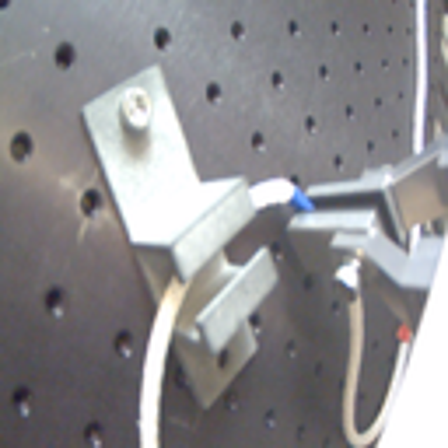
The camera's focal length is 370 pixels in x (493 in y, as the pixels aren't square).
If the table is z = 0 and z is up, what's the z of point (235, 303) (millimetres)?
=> Its height is 28 mm.
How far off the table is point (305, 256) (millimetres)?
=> It's 19 mm up.
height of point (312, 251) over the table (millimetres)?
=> It's 24 mm up.
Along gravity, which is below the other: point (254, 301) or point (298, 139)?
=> It's point (298, 139).
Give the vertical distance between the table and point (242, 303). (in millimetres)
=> Its height is 28 mm.
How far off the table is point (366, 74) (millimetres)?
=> Its height is 0 mm.
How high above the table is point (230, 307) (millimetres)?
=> Its height is 28 mm.
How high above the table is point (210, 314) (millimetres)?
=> Its height is 28 mm.
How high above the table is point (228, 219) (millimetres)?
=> It's 28 mm up.
